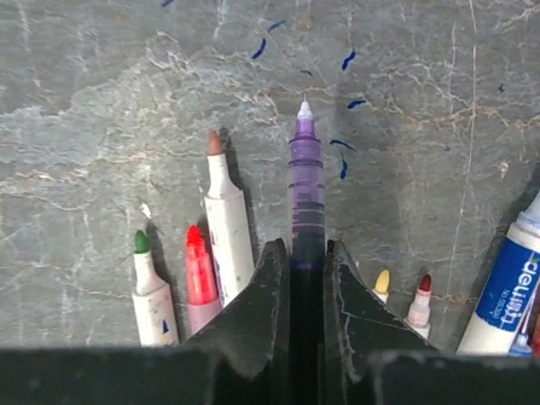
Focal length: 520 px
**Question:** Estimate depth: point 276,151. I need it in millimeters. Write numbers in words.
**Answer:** one hundred seventy millimetres

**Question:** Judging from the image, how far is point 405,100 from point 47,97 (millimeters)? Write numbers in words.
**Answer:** one hundred fifteen millimetres

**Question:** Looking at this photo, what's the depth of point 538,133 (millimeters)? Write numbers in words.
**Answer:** one hundred fifty-eight millimetres

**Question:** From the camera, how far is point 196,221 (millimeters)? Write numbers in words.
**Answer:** one hundred seventy-nine millimetres

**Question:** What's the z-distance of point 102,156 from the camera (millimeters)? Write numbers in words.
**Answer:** one hundred seventy-seven millimetres

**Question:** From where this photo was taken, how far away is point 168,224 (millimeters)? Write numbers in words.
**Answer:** one hundred eighty millimetres

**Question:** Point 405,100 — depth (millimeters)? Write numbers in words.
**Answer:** one hundred sixty-one millimetres

